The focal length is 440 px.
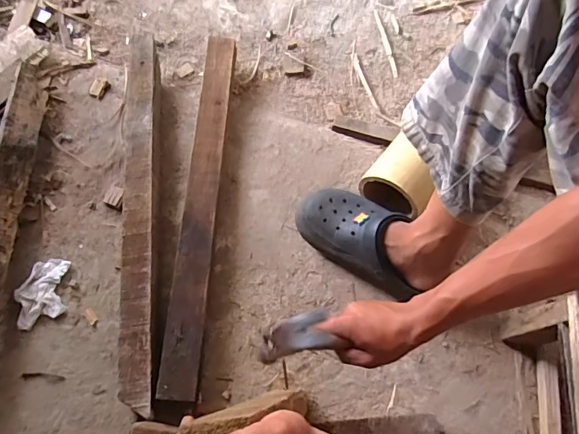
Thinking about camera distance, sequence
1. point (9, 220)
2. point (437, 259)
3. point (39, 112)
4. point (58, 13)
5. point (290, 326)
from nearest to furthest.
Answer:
point (290, 326) → point (437, 259) → point (9, 220) → point (39, 112) → point (58, 13)

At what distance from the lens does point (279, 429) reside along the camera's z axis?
12.27 inches

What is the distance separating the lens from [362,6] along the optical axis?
1.05 meters

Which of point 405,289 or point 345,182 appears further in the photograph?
point 345,182

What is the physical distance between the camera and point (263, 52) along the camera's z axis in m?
1.00

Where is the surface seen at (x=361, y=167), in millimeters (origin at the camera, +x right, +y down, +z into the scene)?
(134, -95, 851)

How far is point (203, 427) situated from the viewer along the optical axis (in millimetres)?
323

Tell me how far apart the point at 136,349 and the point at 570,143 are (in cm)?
62.5

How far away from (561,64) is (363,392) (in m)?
0.53

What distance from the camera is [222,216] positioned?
0.81m

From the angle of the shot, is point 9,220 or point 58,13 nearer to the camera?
point 9,220

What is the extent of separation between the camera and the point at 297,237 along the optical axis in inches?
31.71

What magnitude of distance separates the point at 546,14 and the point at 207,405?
661 mm

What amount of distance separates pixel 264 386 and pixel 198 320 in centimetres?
14.8

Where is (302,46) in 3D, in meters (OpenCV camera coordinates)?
(0.027, -0.383, 0.999)

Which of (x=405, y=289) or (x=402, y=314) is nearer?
(x=402, y=314)

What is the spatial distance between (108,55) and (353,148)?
606mm

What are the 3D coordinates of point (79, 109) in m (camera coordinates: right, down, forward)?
(-0.445, -0.228, 0.907)

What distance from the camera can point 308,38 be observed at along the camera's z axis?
1014mm

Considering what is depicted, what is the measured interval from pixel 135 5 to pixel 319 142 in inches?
24.00

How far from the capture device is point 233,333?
0.74 metres

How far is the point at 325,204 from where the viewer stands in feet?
2.47

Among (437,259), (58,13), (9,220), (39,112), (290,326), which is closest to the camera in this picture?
(290,326)
